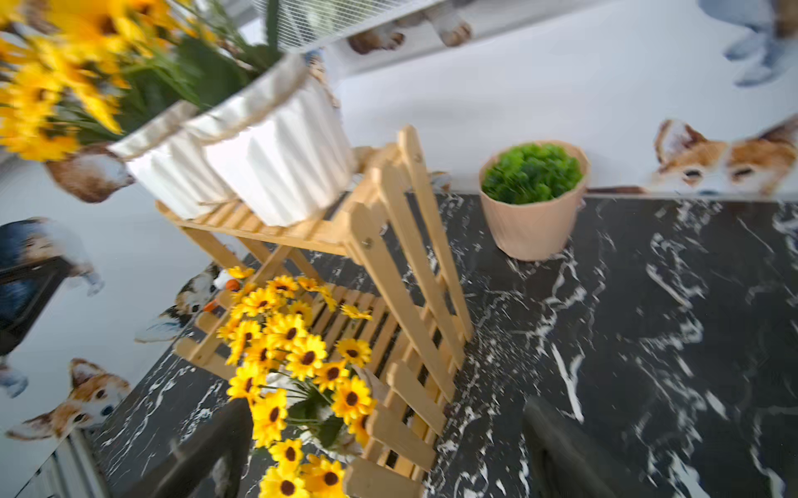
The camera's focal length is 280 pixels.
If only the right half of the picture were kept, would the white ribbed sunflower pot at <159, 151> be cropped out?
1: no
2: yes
2
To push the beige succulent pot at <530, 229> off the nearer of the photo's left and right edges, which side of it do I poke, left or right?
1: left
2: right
1
